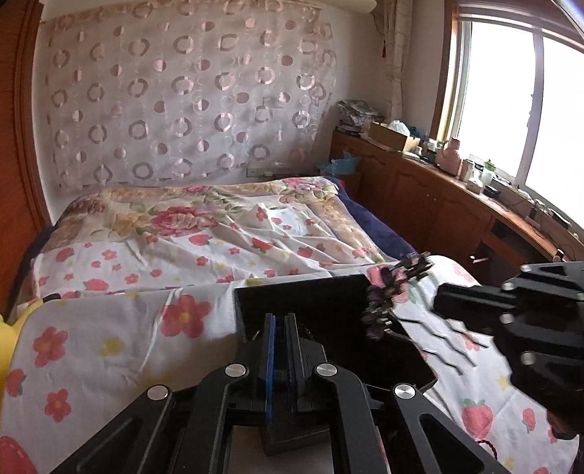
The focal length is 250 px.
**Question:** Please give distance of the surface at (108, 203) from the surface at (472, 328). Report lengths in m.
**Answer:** 1.18 metres

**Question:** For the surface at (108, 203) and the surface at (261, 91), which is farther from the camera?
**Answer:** the surface at (261, 91)

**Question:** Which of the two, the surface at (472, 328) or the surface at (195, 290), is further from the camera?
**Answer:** the surface at (195, 290)

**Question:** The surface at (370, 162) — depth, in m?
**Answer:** 1.75 metres

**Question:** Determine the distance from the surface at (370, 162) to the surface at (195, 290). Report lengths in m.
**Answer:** 1.76 metres

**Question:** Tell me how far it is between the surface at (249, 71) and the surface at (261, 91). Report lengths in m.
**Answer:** 0.19 metres

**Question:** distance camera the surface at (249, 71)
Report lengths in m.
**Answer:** 1.54 metres

